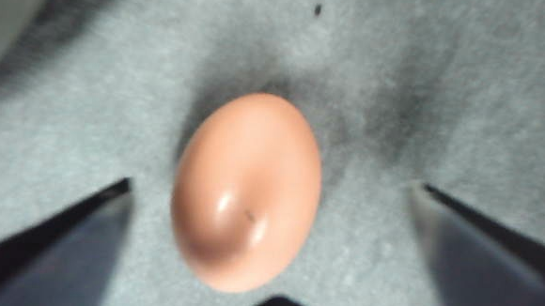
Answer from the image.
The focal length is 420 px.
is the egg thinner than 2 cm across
No.
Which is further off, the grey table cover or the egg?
The grey table cover.
